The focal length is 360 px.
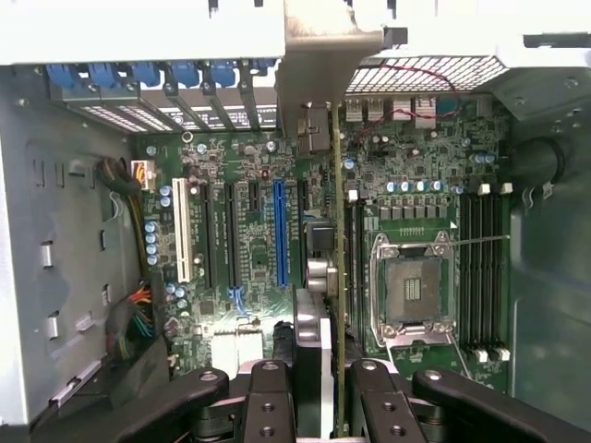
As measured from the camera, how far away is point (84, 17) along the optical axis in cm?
15.3

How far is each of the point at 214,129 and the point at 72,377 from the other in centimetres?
19.7

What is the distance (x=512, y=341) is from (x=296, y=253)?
21.2cm

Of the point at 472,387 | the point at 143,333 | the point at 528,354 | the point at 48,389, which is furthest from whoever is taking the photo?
the point at 528,354

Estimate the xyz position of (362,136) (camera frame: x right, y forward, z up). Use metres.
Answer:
(0.058, 0.309, 0.076)

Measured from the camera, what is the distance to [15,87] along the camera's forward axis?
169mm

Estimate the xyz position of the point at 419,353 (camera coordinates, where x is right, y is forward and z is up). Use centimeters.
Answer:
(11.3, 32.8, -11.5)

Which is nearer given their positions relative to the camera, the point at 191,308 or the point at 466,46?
the point at 466,46

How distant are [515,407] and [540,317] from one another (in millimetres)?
257

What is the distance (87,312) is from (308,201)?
182mm

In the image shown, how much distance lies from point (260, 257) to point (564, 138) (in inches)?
9.72

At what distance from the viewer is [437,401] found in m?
0.094

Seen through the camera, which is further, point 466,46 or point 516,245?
point 516,245

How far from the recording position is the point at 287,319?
318 mm

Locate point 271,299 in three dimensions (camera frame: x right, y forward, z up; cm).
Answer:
(-2.1, 31.6, -6.4)

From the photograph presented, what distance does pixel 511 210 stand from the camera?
321 millimetres

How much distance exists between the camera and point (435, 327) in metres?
0.323

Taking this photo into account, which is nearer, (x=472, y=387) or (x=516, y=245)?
(x=472, y=387)

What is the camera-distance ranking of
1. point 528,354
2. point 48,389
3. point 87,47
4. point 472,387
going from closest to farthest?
point 472,387 → point 87,47 → point 48,389 → point 528,354

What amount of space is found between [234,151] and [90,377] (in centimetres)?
19.3

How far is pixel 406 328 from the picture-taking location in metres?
0.323

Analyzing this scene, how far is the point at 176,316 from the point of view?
31.3 centimetres

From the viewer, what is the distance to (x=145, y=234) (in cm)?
30.4
